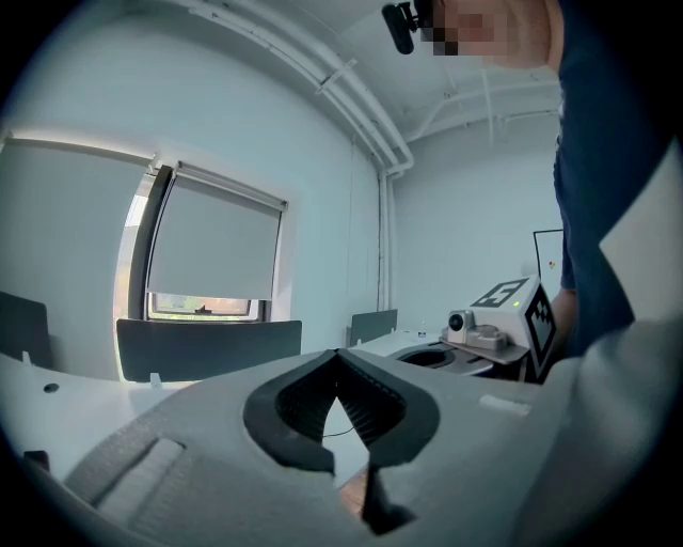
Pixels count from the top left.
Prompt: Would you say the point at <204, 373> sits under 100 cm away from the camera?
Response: Yep.

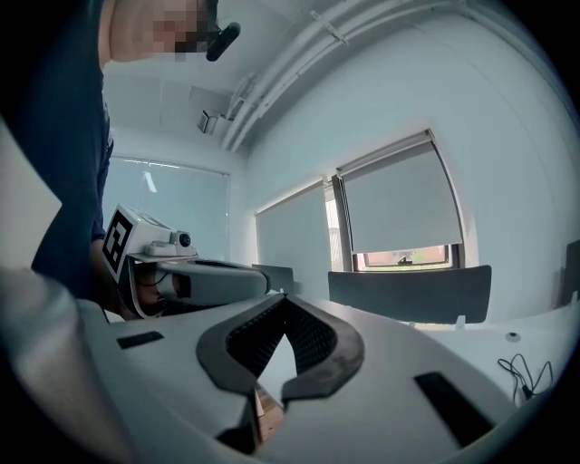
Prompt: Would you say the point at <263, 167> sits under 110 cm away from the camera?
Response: Nope.

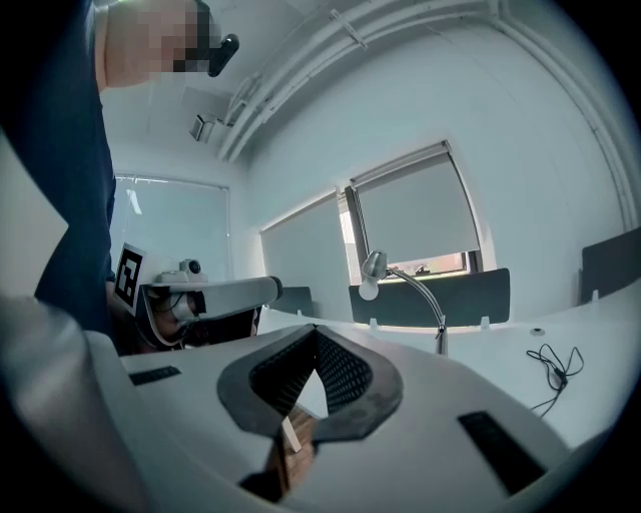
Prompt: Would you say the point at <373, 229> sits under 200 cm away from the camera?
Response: Yep.

